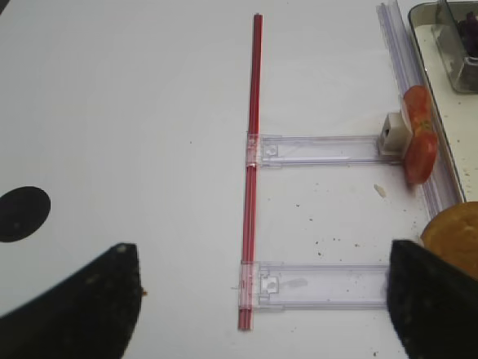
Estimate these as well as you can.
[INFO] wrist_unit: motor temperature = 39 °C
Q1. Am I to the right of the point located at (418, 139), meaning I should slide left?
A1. No

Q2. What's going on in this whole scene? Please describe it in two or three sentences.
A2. A pale surface is seen from above, with a red strip running down the middle and clear plastic pieces to its right. On the right side there are reddish objects beside a small off-white block, a round golden-brown item and part of a tray or container. A black round spot is at the left, and two dark, blurry gripper fingers reach in from the bottom.

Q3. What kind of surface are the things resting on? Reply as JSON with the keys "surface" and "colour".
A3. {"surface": "flat tabletop", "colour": "pale grey or white"}

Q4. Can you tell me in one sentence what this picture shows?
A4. It shows a pale tabletop with a long red strip, clear plastic pieces, some reddish objects and a round brown item, with dark blurry gripper fingers at the bottom.

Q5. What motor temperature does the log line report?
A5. The log reports a motor temperature of 39 °C.

